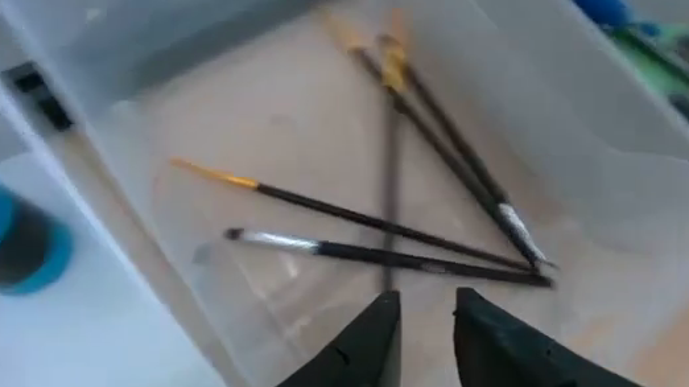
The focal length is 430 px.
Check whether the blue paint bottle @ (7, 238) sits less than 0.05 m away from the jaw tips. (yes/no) No.
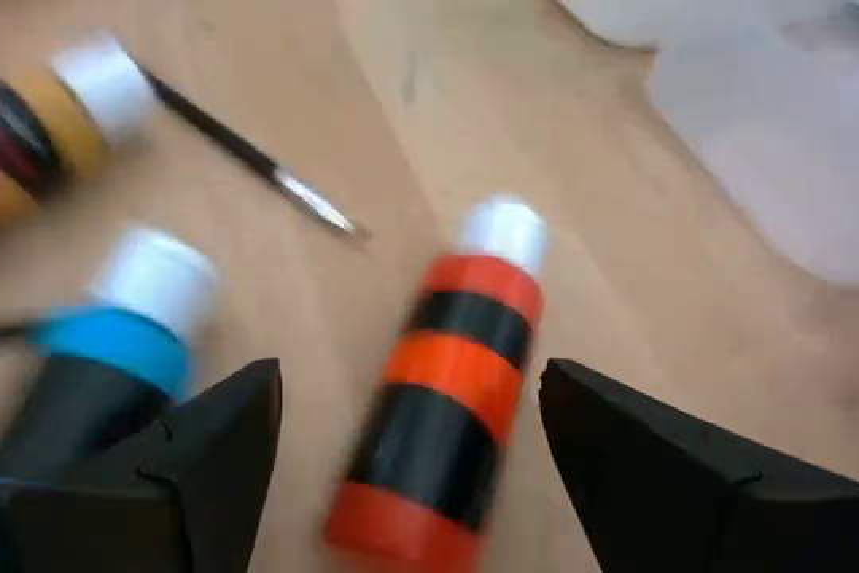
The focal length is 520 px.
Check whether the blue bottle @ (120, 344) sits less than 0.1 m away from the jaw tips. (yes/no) Yes.
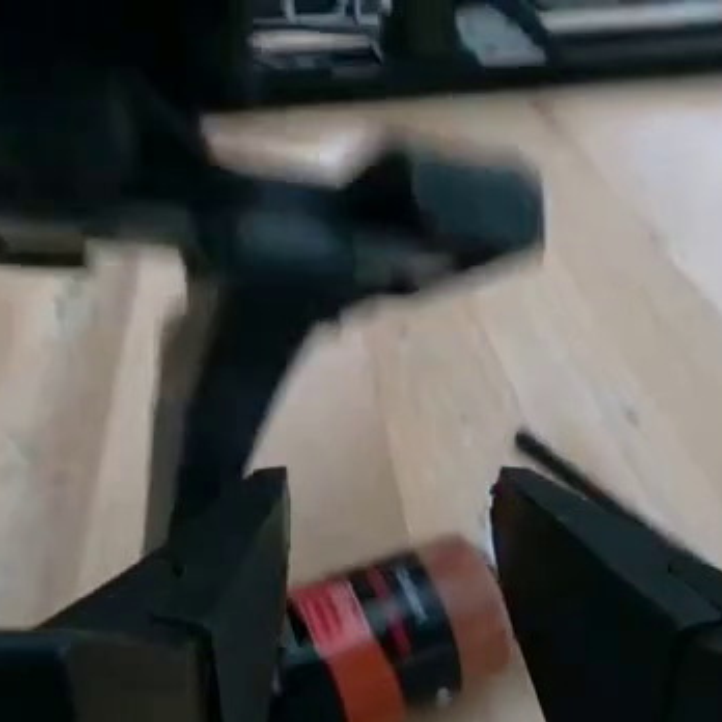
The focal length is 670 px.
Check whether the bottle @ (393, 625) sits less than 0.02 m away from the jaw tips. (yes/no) No.
